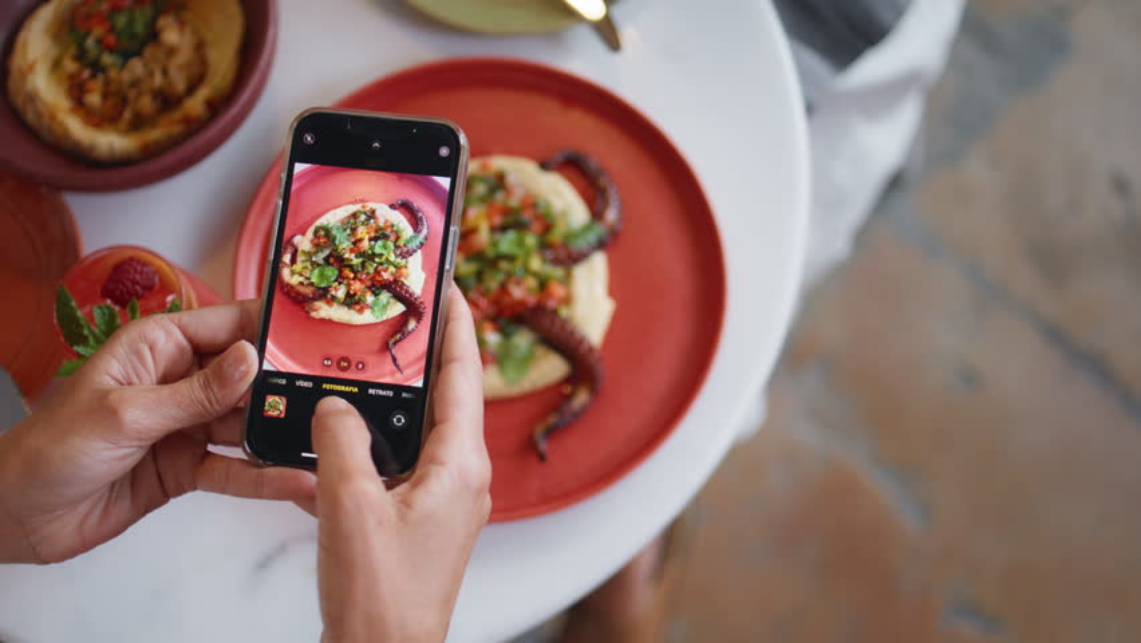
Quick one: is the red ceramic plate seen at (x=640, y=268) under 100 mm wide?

no

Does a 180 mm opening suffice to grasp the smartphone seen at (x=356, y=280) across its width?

yes

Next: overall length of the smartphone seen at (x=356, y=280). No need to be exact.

roughly 153 mm

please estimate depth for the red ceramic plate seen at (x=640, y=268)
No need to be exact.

roughly 542 mm

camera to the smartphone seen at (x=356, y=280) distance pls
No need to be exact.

roughly 462 mm

